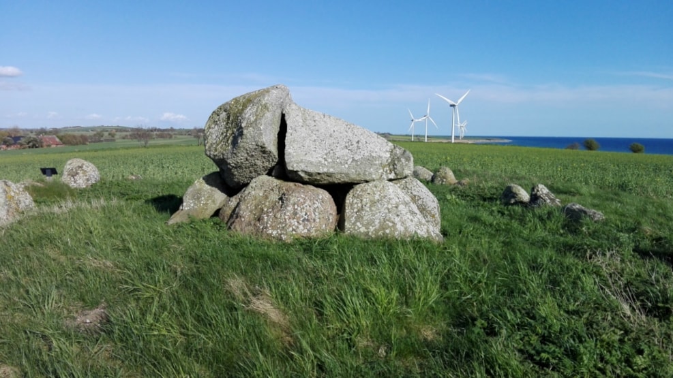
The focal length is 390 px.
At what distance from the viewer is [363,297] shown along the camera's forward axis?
14.3ft

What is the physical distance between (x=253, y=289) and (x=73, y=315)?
218 cm

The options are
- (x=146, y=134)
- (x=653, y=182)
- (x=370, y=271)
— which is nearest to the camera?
(x=370, y=271)

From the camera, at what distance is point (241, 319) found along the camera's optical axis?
4.11 metres

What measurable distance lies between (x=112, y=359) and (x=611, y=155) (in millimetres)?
41434

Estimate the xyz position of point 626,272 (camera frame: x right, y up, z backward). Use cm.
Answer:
(379, -109, -511)

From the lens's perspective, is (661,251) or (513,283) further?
(661,251)

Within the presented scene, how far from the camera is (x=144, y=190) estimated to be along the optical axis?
14102mm

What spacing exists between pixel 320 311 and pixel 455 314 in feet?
4.92

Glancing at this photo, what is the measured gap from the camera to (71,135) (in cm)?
7562

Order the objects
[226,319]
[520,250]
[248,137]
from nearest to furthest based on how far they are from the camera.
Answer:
[226,319]
[520,250]
[248,137]

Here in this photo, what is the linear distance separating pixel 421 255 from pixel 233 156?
4240 millimetres

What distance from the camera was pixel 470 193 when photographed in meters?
12.3

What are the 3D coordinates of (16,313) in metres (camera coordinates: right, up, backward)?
(-3.92, -1.53, -4.80)

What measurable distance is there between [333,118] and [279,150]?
51.0 inches

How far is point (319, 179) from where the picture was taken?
24.7ft

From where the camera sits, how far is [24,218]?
934cm

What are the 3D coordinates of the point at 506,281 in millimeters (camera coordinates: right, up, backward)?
(2165, -1178, -4973)

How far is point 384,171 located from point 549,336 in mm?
4615

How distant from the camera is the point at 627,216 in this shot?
9312 millimetres

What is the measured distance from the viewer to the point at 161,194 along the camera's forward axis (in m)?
12.6

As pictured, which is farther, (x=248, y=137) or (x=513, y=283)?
(x=248, y=137)

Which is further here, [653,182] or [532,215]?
[653,182]
